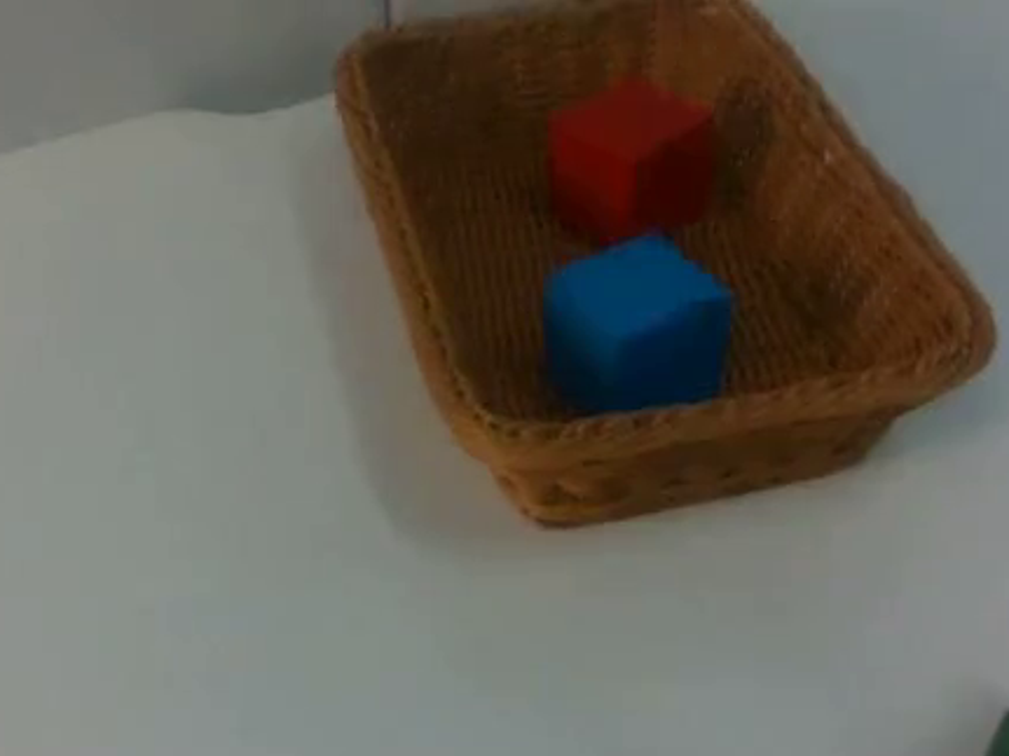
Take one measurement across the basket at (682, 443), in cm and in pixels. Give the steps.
Actual size ~ 19.9 cm
Opposite edges: (399, 298), (900, 187)
Size in the image = sqrt((900 - 399)**2 + (298 - 187)**2) = 513 px
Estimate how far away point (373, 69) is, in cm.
64.7
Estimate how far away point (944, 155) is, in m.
0.68
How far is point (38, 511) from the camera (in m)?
0.56
